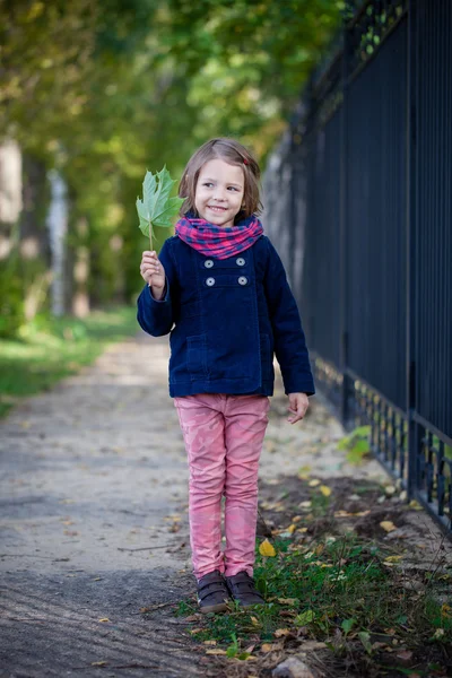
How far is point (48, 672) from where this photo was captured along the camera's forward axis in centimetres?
299

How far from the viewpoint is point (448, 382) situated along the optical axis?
14.2ft

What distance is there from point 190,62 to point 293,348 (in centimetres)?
763

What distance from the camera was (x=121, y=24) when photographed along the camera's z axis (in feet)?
57.4

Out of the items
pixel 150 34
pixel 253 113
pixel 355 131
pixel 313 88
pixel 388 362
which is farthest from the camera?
pixel 150 34

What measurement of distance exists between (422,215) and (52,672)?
290 cm

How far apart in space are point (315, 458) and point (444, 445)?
2.03 metres

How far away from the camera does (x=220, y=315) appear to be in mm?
3586

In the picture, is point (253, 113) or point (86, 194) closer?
point (253, 113)

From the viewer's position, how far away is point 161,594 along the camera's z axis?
12.4 feet

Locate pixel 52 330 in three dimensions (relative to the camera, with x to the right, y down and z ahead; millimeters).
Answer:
(-3527, -172, 18922)

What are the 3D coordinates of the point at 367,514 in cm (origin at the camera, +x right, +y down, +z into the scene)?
(74, 92, 486)

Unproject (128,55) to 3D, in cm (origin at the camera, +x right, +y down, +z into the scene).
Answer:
(-181, -523, 1719)

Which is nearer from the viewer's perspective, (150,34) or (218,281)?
(218,281)

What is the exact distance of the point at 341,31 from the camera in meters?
7.40

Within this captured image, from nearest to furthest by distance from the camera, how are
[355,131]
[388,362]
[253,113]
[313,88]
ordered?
[388,362], [355,131], [313,88], [253,113]

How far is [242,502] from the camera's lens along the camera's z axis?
3684 millimetres

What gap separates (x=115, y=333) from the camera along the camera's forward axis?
21.0m

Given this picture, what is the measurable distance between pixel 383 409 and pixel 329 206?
2698 mm

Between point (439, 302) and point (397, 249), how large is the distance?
988mm

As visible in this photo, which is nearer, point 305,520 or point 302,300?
point 305,520

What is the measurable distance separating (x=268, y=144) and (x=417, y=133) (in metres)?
13.3

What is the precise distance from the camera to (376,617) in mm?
3238
